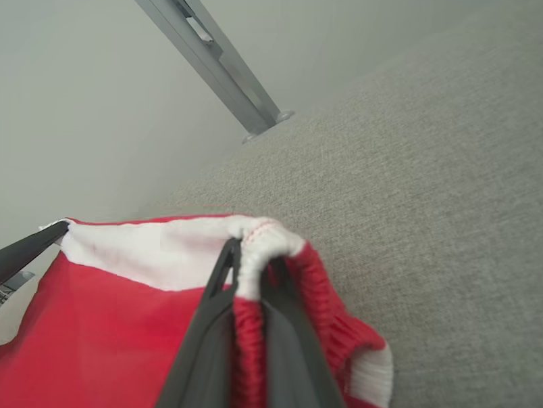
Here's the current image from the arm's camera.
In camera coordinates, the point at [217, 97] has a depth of 572 mm.
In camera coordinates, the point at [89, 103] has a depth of 585 mm.
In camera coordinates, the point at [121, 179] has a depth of 710 mm.
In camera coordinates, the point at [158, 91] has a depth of 566 mm.
